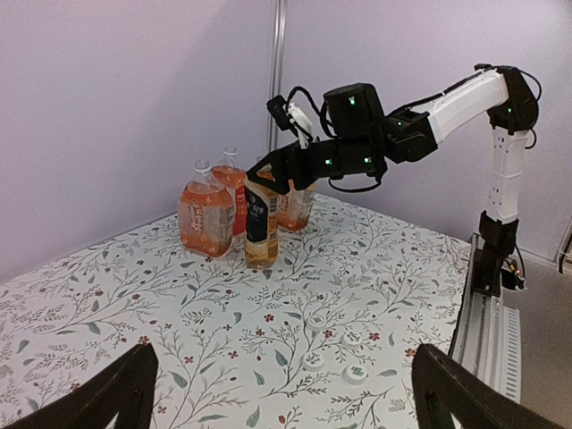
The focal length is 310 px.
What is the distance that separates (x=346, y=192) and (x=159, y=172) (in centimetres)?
58.0

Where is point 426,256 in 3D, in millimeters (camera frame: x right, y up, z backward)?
(338, -107, -660)

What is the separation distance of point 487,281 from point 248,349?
0.513 metres

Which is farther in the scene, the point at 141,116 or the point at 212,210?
the point at 141,116

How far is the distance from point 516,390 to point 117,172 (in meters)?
0.877

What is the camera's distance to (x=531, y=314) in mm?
455

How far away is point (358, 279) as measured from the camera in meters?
0.574

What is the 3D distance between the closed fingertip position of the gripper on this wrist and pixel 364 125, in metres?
0.343

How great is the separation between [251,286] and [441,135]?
403 mm

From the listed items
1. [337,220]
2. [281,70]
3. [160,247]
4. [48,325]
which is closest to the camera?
[48,325]

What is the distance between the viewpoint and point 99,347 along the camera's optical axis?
1.178 ft

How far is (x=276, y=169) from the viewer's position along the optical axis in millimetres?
442

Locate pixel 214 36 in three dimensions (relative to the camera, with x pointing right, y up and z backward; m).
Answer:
(-0.189, 0.483, -0.736)

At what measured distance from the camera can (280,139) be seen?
1081mm

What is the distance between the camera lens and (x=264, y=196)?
51.2 centimetres

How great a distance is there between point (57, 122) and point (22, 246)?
26.5 cm

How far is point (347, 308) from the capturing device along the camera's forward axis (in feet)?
1.615

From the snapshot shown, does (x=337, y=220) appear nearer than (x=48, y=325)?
No

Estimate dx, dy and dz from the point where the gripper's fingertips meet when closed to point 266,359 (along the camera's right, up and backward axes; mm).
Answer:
(-23, -154, -293)

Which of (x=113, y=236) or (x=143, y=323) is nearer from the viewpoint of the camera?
(x=143, y=323)

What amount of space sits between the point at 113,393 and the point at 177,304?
44.0 centimetres

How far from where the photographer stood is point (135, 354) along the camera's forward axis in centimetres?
8.1

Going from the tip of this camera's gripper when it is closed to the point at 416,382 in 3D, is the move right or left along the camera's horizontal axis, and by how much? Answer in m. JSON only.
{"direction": "right", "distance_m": 0.046}

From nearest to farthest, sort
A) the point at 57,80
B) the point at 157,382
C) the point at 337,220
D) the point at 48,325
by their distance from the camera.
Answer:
the point at 157,382 < the point at 48,325 < the point at 57,80 < the point at 337,220

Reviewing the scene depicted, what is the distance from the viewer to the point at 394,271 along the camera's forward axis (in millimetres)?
602

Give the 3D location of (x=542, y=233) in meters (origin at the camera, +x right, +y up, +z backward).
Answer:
(0.745, -0.066, -0.653)

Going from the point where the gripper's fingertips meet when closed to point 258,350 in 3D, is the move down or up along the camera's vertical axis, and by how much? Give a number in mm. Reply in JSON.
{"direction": "down", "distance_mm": 146}
